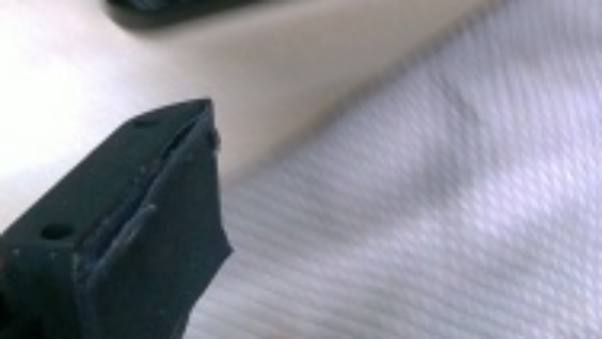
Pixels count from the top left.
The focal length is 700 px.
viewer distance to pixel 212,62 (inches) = 6.8
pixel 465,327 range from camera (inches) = 6.0
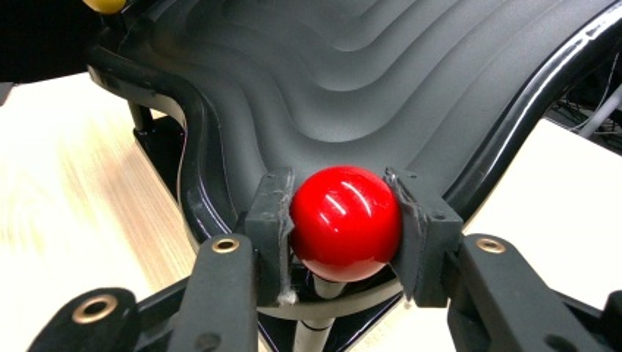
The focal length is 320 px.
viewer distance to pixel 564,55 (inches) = 5.5
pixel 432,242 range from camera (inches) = 3.0
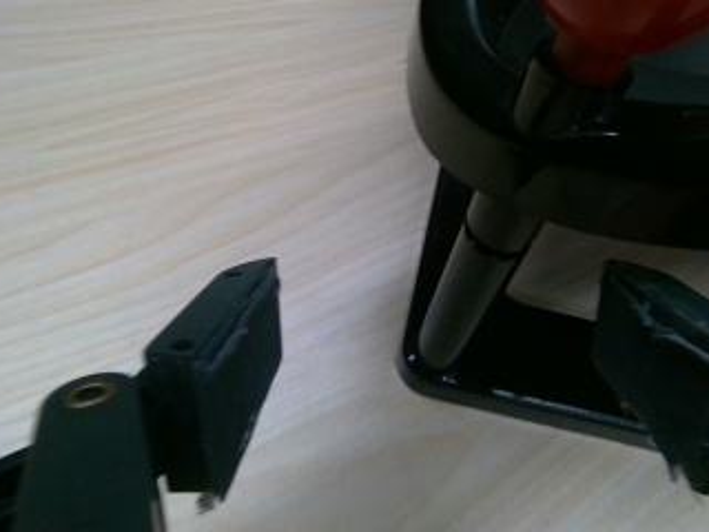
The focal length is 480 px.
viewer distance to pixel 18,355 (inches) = 6.5
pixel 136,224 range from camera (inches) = 7.7
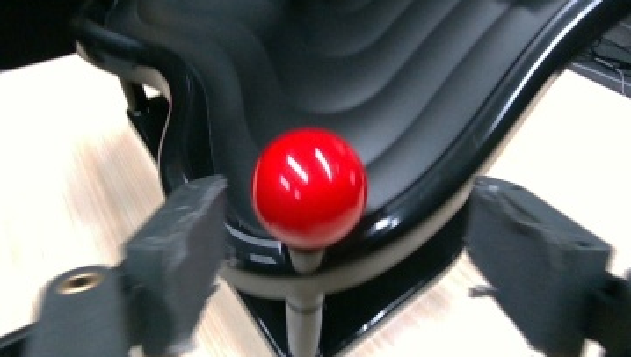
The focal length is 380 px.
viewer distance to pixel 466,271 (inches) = 9.6
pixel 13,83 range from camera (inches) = 14.5
